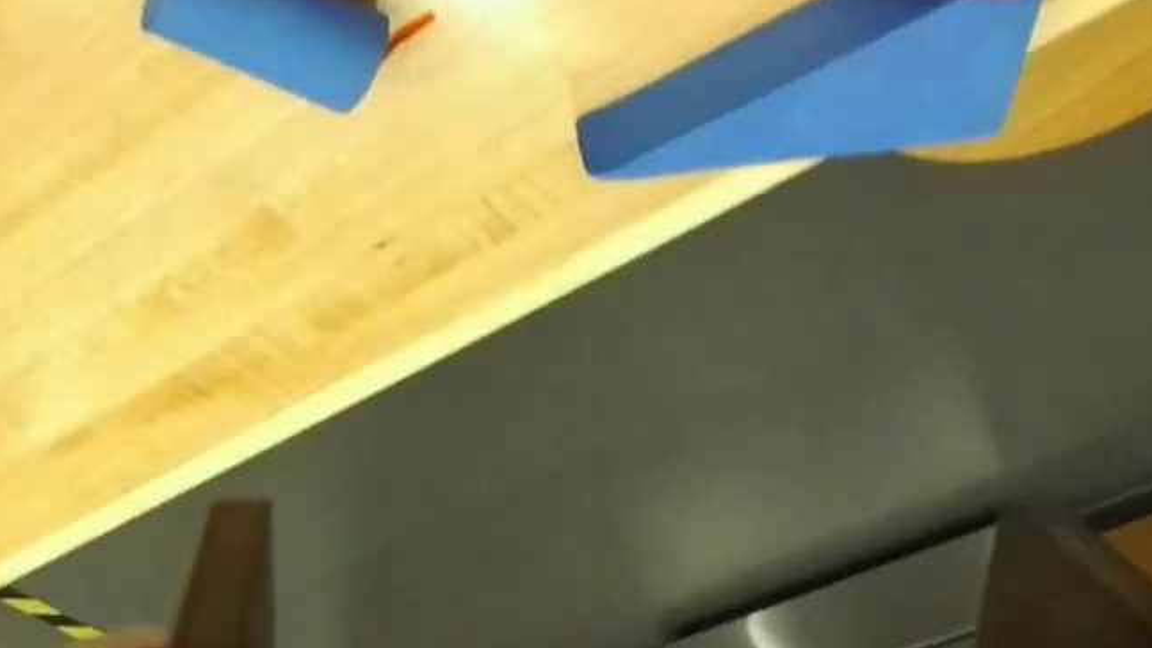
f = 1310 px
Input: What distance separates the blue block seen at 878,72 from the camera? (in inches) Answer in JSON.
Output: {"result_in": 17.5}
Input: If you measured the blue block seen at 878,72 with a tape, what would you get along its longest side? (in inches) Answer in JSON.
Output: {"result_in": 5.1}
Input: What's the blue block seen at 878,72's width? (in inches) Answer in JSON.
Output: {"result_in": 2.0}
